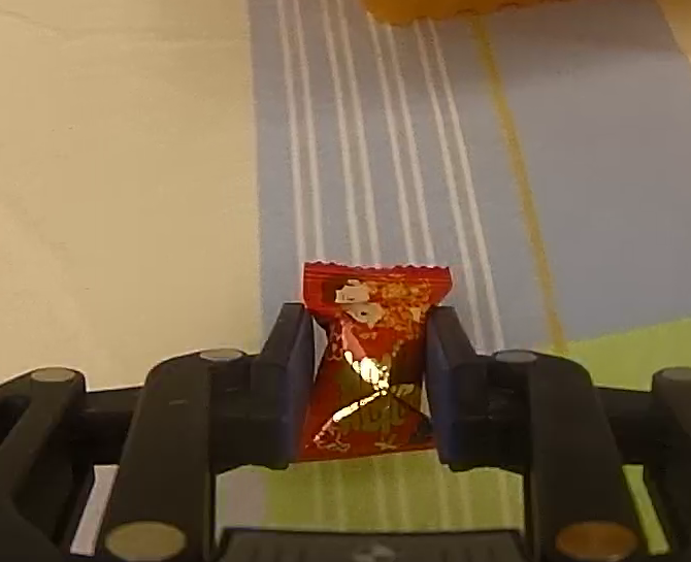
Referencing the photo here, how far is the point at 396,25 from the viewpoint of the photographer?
24.5 cm

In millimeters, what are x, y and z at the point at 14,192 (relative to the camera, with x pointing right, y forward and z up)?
(-100, 217, 24)

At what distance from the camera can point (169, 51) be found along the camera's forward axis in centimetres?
24.1

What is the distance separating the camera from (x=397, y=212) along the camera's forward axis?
21.6 centimetres

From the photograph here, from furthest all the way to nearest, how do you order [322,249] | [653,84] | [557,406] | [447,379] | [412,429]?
[653,84], [322,249], [412,429], [447,379], [557,406]

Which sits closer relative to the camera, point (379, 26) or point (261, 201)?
point (261, 201)

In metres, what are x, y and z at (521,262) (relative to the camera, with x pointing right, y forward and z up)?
(0.048, 0.209, 0.004)

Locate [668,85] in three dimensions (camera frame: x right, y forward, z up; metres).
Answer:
(0.109, 0.236, 0.063)

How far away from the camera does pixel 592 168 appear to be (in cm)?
22.3

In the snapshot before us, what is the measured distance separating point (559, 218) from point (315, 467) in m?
0.10

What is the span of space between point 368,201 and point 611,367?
8.2 cm

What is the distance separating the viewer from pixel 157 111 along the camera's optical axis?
23.0cm

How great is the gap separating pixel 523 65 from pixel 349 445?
0.485ft

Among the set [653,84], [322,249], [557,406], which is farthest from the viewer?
[653,84]

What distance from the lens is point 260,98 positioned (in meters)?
0.23

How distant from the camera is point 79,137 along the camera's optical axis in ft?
0.74

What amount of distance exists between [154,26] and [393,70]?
0.08m

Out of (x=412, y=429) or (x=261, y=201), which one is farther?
(x=261, y=201)

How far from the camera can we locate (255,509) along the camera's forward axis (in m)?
0.18

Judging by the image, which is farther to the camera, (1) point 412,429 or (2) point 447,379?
(1) point 412,429

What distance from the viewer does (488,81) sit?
236 millimetres

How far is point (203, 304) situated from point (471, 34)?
126 mm
